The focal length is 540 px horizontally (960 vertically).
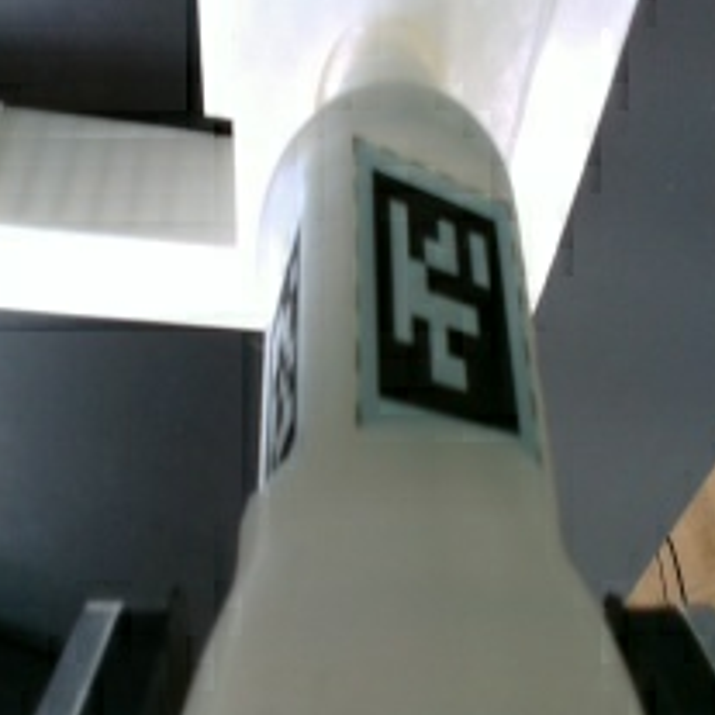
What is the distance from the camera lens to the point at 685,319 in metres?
0.232

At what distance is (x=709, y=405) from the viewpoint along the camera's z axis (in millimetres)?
262

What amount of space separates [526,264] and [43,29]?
0.149m

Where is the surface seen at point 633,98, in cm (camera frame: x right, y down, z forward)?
(9.1, -4.8, 18.1)

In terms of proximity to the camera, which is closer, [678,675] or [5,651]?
[678,675]

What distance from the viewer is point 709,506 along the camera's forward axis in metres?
1.681

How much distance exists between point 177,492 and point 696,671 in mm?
232

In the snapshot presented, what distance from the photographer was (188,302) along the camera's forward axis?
16.6 cm

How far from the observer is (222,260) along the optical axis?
0.524 feet

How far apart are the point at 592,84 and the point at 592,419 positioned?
141mm

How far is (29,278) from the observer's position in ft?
0.522

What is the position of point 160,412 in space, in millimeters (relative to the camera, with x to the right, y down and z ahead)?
(-87, 14, 240)

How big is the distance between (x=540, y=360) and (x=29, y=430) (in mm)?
225

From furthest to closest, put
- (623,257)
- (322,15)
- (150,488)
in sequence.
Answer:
(150,488)
(623,257)
(322,15)

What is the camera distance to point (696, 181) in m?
0.198

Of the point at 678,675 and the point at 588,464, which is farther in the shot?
the point at 588,464

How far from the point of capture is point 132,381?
23.0cm

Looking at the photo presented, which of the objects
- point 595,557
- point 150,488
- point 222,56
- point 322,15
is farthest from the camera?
point 595,557

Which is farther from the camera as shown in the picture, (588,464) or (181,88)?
(588,464)

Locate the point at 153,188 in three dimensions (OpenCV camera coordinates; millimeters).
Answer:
(-60, -28, 162)

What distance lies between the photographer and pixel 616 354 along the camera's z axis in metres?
0.240

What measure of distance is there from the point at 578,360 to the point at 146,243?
7.06 inches
